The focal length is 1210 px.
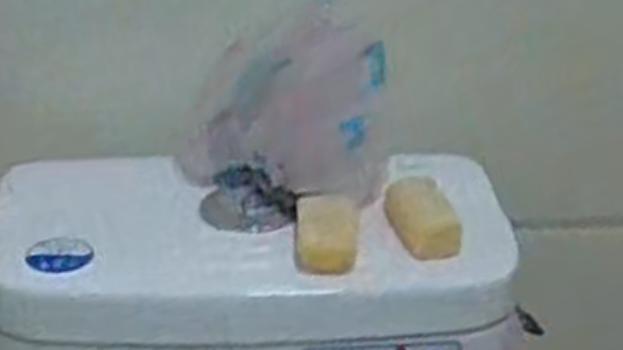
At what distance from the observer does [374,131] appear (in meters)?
0.871

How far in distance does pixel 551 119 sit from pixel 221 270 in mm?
512

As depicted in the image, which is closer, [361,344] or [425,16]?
[361,344]

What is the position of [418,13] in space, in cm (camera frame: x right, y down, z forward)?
(10.7, -16.1, 122.8)

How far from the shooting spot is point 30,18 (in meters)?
1.108

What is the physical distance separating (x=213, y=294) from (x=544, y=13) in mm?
531

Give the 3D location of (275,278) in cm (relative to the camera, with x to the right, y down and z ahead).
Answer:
(-2.4, 6.9, 80.5)

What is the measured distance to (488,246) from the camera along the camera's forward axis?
824mm

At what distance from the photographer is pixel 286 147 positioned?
0.846 meters

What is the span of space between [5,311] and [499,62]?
613 mm

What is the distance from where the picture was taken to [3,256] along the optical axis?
2.629 feet

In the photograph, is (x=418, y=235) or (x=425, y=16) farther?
(x=425, y=16)

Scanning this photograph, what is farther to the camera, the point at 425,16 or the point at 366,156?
the point at 425,16

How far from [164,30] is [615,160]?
17.86 inches

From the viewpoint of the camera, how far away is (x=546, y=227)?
1.229 metres

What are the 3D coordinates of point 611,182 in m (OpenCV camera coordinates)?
(0.293, 0.007, 1.195)

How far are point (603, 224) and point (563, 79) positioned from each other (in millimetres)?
148

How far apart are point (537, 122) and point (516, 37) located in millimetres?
87

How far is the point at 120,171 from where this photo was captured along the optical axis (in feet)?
2.903

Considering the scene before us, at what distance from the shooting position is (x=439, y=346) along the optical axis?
2.680 feet

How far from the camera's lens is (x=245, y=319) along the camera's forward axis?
0.807 m
